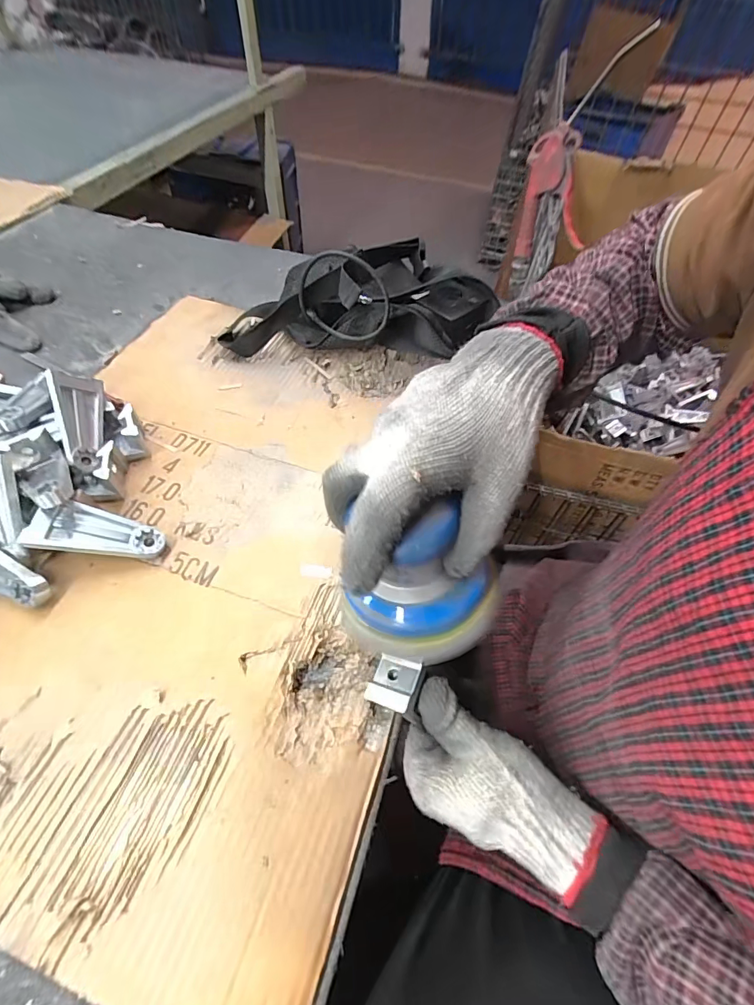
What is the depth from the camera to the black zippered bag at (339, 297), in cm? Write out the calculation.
Edge pixels: (241, 313), (494, 312)
Real size across the line of sight ~ 29.7 cm
Apparent size = sqrt((494 - 241)**2 + (313 - 312)**2) = 253 px
Focal length ~ 420 px
Distance from the camera = focal length * real size / apparent size = 420 * 29.7 / 253 = 49.3 cm
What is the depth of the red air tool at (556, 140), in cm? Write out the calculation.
Edge pixels: (660, 17), (578, 250)
Real size across the line of sight ~ 27.4 cm
Apparent size = sqrt((660 - 578)**2 + (250 - 17)**2) = 247 px
Distance from the camera = focal length * real size / apparent size = 420 * 27.4 / 247 = 46.6 cm
